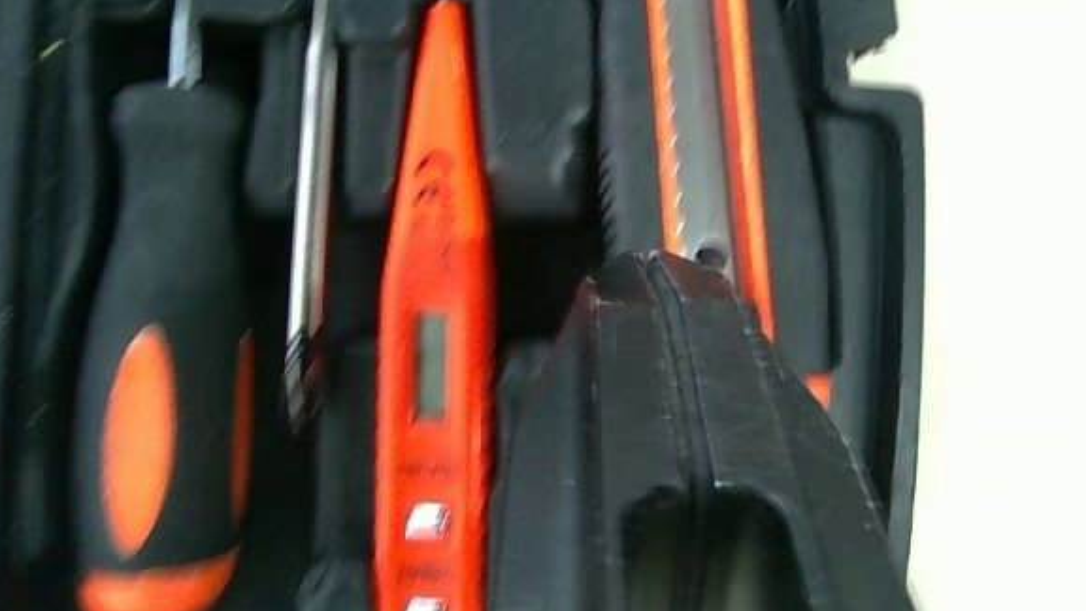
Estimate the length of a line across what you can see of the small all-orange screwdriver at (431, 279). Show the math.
Actual size ~ 1.7 cm
Opposite edges: (383, 278), (492, 282)
Size in the image = sqrt((492 - 383)**2 + (282 - 278)**2) = 109 px
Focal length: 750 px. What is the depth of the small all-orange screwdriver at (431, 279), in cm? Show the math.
Distance = focal length * actual size / size in the image = 750 * 1.7 / 109 = 11.7 cm
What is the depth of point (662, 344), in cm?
6.9
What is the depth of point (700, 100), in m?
0.126
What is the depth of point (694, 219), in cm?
12.2
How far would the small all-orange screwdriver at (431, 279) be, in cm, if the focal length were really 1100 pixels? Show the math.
Distance = focal length * actual size / size in the image = 1100 * 1.7 / 109 = 17.2 cm
